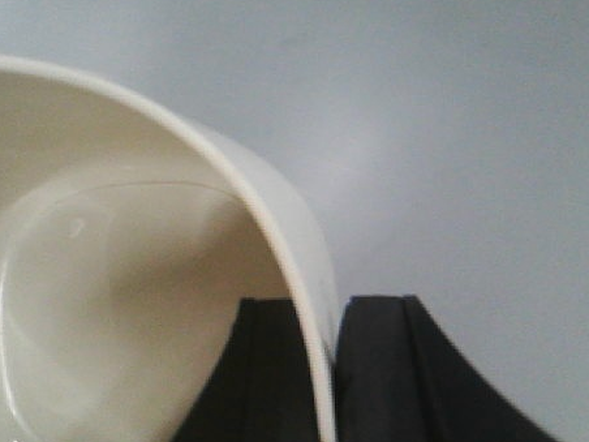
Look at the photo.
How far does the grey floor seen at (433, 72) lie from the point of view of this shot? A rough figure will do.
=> 161 cm
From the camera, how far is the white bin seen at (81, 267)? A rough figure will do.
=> 18 cm
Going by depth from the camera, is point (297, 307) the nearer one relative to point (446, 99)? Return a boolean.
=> true
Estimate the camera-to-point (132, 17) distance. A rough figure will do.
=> 187 cm
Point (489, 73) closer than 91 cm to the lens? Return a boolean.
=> false
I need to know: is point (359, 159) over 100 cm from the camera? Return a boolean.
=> true
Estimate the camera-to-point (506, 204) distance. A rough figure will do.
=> 134 cm
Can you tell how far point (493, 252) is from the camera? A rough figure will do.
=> 127 cm
